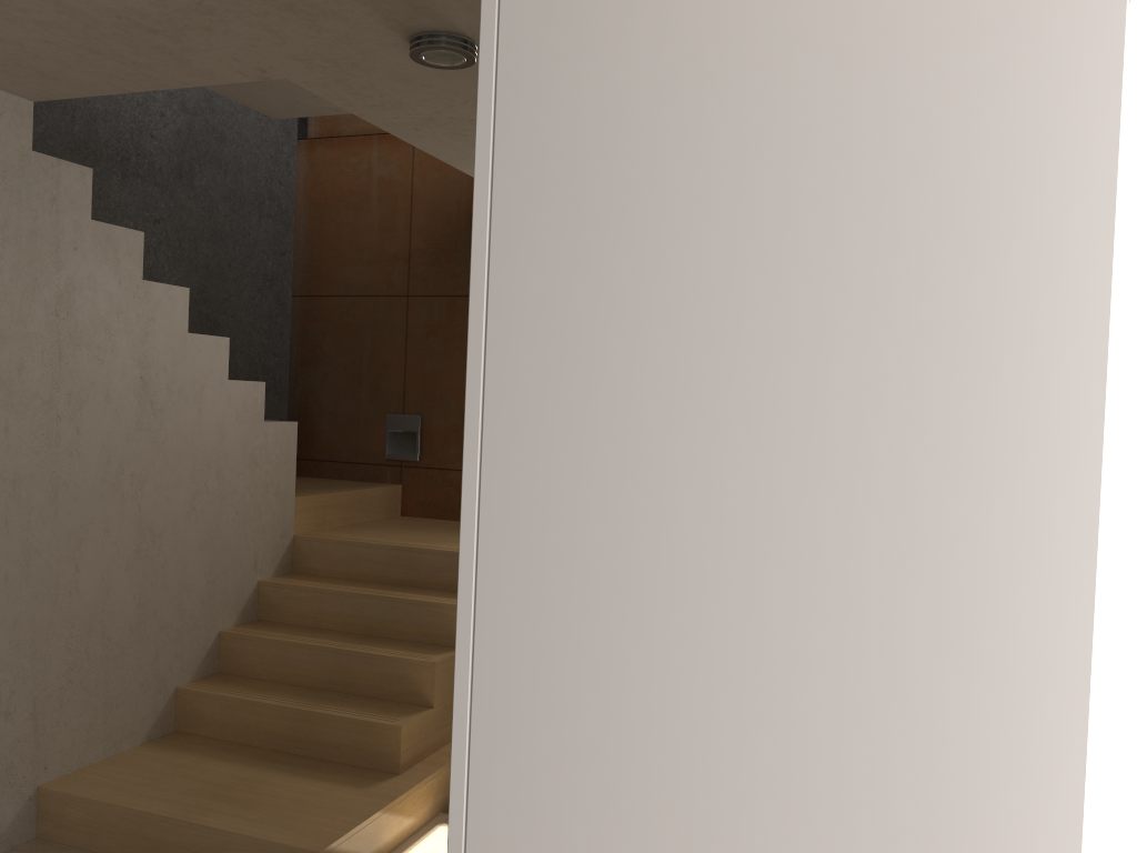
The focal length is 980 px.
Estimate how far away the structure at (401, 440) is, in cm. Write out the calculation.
Opposite edges: (403, 414), (403, 460)
Actual size ≈ 26.6 cm
Apparent size = 460 − 414 = 46 px
Distance = focal length × actual size / apparent size = 980 × 26.6 / 46 = 566.7 cm
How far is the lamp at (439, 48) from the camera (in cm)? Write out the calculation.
Opposite edges: (409, 50), (477, 50)
Actual size ≈ 17.8 cm
Apparent size = 477 − 409 = 68 px
Distance = focal length × actual size / apparent size = 980 × 17.8 / 68 = 256.5 cm
